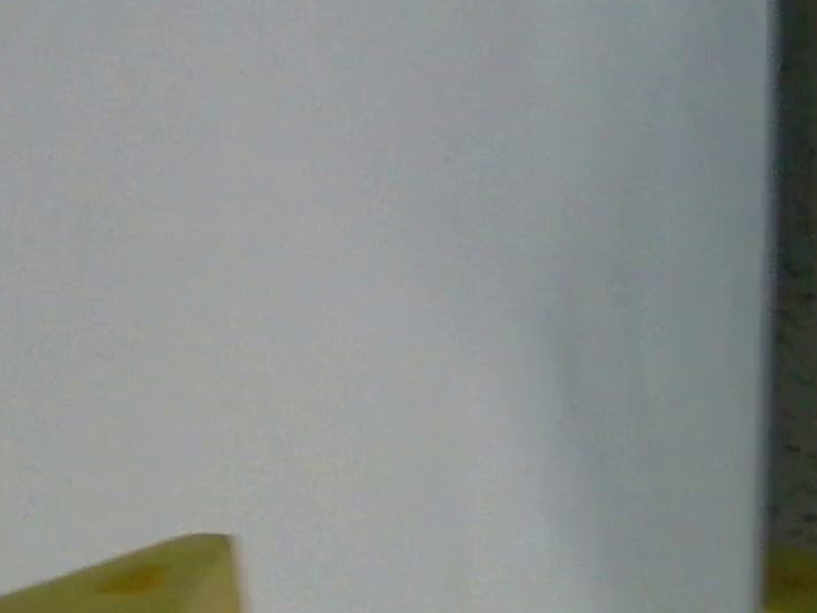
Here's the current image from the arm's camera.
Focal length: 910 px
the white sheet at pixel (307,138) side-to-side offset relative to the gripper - Left 4 cm.
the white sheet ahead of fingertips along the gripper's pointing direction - 14 cm.
